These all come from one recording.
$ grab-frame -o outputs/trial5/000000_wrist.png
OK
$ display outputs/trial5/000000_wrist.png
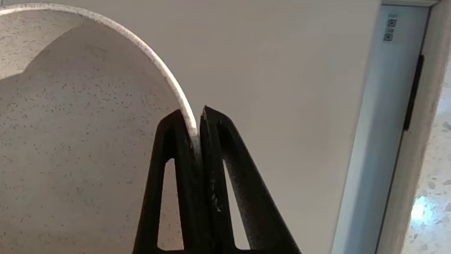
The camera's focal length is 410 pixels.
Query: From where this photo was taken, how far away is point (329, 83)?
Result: 28 cm
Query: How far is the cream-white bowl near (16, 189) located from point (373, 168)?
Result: 25 cm
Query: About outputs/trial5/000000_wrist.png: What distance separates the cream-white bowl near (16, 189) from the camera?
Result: 16 cm
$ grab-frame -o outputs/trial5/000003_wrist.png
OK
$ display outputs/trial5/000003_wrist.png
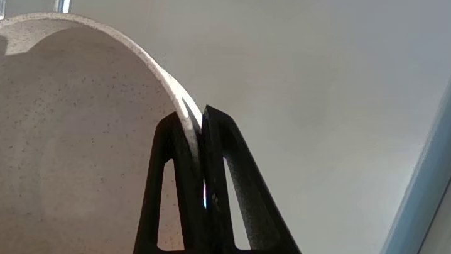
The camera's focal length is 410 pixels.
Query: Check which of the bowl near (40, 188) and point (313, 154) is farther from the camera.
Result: Point (313, 154)
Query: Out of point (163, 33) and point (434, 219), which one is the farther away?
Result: Point (434, 219)
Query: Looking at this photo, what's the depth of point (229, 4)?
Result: 27 cm
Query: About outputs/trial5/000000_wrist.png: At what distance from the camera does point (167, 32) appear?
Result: 29 cm
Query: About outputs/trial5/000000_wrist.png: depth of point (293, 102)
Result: 28 cm
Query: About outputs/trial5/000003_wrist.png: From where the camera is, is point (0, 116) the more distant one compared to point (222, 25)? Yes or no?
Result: No
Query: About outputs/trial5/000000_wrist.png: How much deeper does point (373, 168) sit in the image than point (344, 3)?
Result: 5 cm
